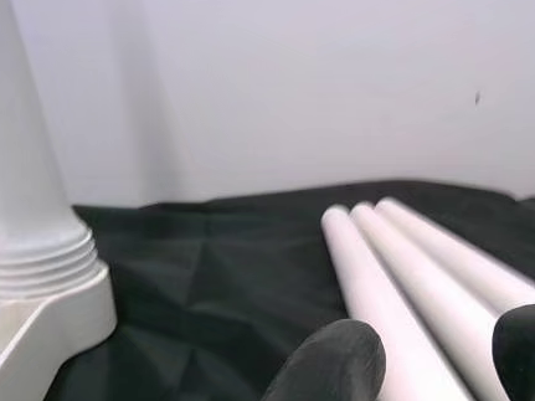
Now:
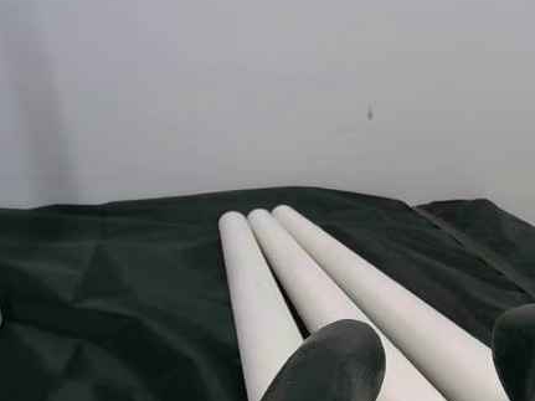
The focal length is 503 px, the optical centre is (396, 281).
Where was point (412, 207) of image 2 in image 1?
[520, 201]
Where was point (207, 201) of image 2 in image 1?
[308, 196]
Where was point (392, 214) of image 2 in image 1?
[503, 208]
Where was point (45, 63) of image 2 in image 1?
[154, 59]
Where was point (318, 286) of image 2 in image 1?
[444, 288]
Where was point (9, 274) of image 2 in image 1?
[121, 275]
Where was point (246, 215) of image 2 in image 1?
[350, 210]
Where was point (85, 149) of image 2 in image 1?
[189, 146]
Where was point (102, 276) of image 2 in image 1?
[210, 276]
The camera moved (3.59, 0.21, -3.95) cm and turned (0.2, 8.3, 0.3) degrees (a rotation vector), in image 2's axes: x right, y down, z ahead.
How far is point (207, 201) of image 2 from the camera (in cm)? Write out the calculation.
Match in image 1: (308, 196)
Lens distortion: small
With the camera's turn undone = (308, 196) rotated by (-0.2, -8.3, -0.3) degrees = (230, 195)
Parallax in x = 230 − 207 = 23 px
Pixels from centre = 230 − 396 = -166 px
Depth = (focal length × move right − pixels from centre × move ahead) ÷ parallax = (503 × 3.59 − (-166) × (-3.95)) ÷ 23 = (1805.77 − 655.7) ÷ 23 = 1150.07 ÷ 23 = 50.0 cm
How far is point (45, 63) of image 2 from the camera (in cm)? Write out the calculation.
Match in image 1: (154, 59)
Lens distortion: small
With the camera's turn undone = (154, 59) rotated by (-0.2, -8.3, -0.3) degrees = (56, 43)
Parallax in y = 43 − 63 = -20 px
Pixels from centre = 43 − 281 = -238 px
Depth = (focal length × move down − pixels from centre × move ahead) ÷ parallax = (503 × 0.21 − (-238) × (-3.95)) ÷ (-20) = (105.63 − 940.1) ÷ (-20) = -834.47 ÷ (-20) = 41.7 cm
